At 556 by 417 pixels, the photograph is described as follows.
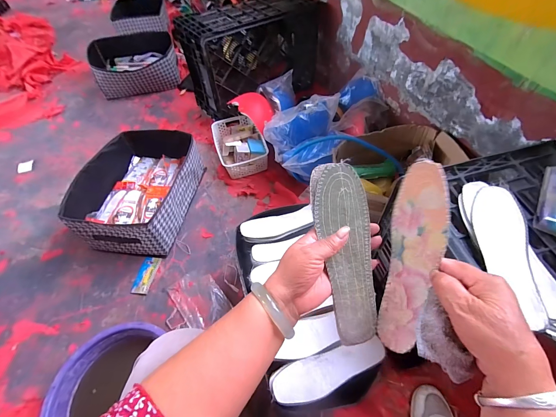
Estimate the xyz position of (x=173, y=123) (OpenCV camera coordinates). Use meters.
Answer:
(-0.515, -0.425, 1.384)

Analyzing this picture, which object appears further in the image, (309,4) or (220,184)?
(309,4)

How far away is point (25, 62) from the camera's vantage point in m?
1.657

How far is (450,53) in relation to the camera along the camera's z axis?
0.750 m

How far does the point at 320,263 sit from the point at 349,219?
71 millimetres

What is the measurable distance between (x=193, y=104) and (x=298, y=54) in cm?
61.9

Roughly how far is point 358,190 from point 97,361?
30.63 inches

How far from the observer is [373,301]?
13.26 inches

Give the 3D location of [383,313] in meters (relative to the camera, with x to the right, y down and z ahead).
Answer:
(0.131, 0.129, 0.332)

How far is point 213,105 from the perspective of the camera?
4.085ft

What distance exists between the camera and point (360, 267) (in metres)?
0.335

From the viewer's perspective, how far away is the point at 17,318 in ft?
2.896

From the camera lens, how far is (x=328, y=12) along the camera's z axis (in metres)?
1.260

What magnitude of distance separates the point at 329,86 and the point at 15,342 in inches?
64.72

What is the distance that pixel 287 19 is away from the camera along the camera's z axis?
4.275 feet

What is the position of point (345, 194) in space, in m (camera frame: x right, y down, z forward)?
(0.086, -0.017, 0.343)

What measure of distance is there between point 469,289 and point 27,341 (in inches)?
44.51

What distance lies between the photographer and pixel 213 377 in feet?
0.874

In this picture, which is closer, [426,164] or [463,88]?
[426,164]

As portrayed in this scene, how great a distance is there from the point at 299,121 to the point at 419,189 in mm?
667

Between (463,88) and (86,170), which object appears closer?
(463,88)

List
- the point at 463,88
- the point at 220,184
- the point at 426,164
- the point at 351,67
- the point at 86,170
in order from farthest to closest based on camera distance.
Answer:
the point at 351,67
the point at 220,184
the point at 86,170
the point at 463,88
the point at 426,164

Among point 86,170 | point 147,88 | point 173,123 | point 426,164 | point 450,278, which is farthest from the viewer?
point 147,88
